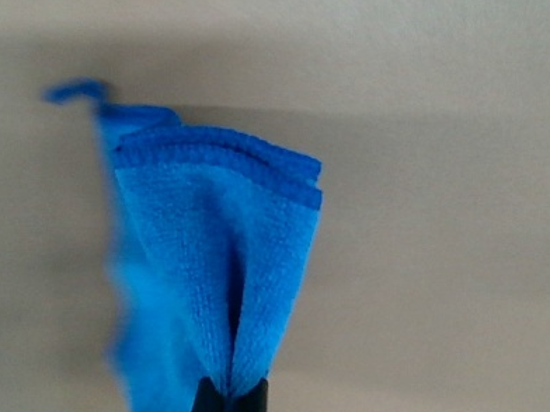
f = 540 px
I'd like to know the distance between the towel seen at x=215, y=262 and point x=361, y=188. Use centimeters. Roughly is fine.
It comes to 12 centimeters.

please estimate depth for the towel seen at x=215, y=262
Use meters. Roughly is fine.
The towel seen at x=215, y=262 sits about 0.17 meters away.

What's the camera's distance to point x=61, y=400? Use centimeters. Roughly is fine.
That's 30 centimeters.

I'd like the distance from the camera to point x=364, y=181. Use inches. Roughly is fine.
Looks like 10 inches.

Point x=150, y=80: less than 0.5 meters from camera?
Yes

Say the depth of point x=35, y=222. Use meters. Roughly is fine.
Approximately 0.27 meters.

